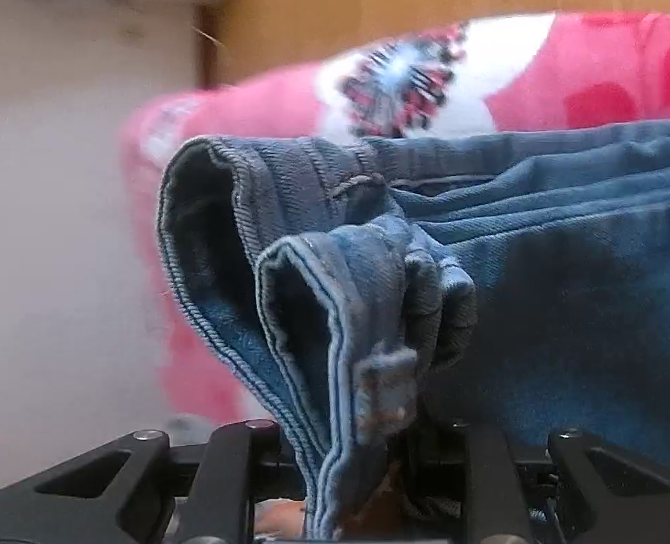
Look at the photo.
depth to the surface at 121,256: 1.749 m
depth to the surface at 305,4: 1.304 m
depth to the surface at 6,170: 1.450 m
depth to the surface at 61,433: 1.736 m
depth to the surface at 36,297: 1.600 m
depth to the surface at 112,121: 1.621 m
